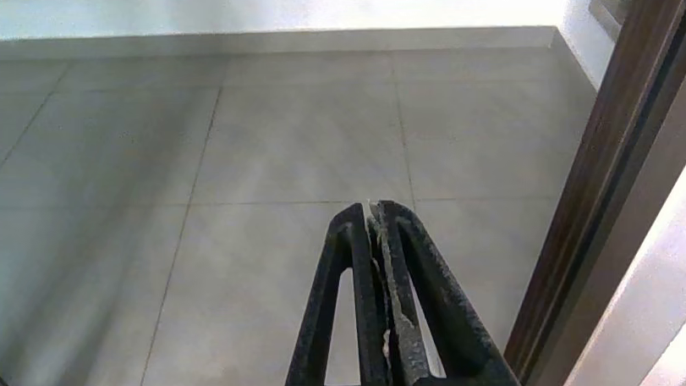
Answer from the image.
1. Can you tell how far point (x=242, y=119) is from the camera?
163 cm
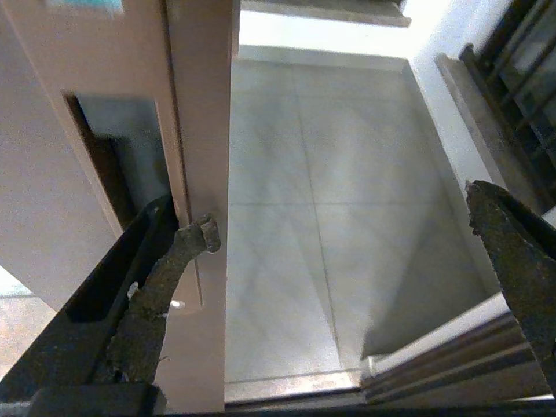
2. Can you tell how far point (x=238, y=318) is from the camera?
112 cm
